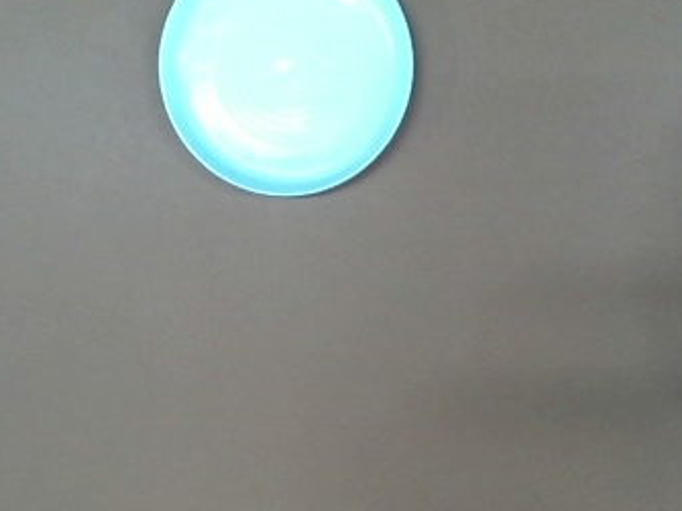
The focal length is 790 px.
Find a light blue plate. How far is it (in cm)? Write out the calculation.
Location: (286, 60)
Edges: (159, 64), (412, 64)
Span in pixels = 412 − 159 = 253 px
Actual span ≈ 18.5 cm
Distance = focal length × actual span / span in pixels = 790 × 18.5 / 253 = 57.8 cm
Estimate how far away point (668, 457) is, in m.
0.61
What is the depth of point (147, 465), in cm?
63.6
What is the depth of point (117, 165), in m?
0.60
